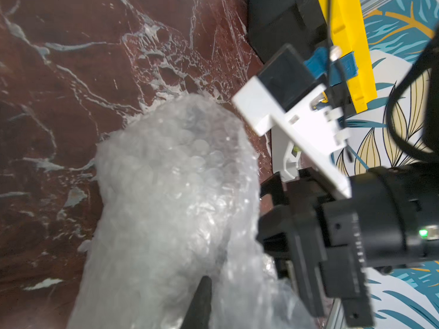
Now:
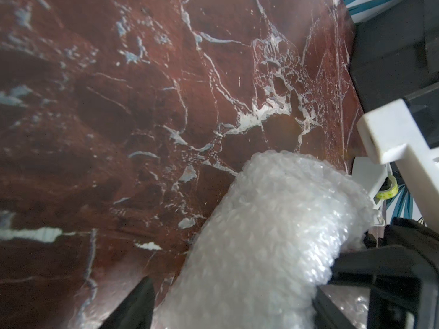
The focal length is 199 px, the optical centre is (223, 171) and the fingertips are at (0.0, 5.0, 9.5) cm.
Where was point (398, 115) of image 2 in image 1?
[256, 90]
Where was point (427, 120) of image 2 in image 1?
[277, 88]
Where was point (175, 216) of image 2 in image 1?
[70, 243]
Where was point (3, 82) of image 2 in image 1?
out of view
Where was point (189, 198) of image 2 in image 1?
[83, 220]
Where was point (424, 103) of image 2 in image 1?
[270, 75]
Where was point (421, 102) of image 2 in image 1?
[268, 75]
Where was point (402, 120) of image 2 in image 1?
[260, 93]
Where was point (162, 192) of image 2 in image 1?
[45, 226]
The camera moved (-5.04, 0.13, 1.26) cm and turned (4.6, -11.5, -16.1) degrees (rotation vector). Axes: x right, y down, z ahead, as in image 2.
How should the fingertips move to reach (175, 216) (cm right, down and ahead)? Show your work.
Same point in image 1: (70, 243)
Lens distortion: small
With the camera's turn undone = (70, 243) rotated by (-4.6, 11.5, 16.1) degrees = (109, 215)
Shift in x = 109 − 175 = -66 px
Pixels from centre = 109 − 223 = -114 px
Depth = (focal length × move right − pixels from centre × move ahead) ÷ shift = (199 × (-5.04) − (-114) × 1.26) ÷ (-66) = (-1002.96 − (-143.64)) ÷ (-66) = -859.32 ÷ (-66) = 13.0 cm
Right of the camera = (x − centre x) × depth ÷ focal length = (175 − 223) × 13.0 ÷ 199 = -3.1 cm
Down from the camera = (y − centre y) × depth ÷ focal length = (216 − 171) × 13.0 ÷ 199 = 2.9 cm
Offset = (right, down, depth) − fingertips = (-3.1, 2.9, 13.0) − (0.0, 5.0, 9.5) = (-3.1, -2.1, 3.5) cm
Would the fingertips close on that exact spot? no
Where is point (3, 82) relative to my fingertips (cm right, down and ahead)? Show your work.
Same point in image 1: out of view, so can't triangulate
Estimated depth ≈ 8.3 cm
Right of the camera ≈ -9.3 cm
Down from the camera ≈ -3.5 cm
Offset = (right, down, depth) − fingertips = (-9.3, -3.5, 8.3) − (0.0, 5.0, 9.5) = (-9.3, -8.5, -1.2) cm
Would the fingertips close on that exact spot? no
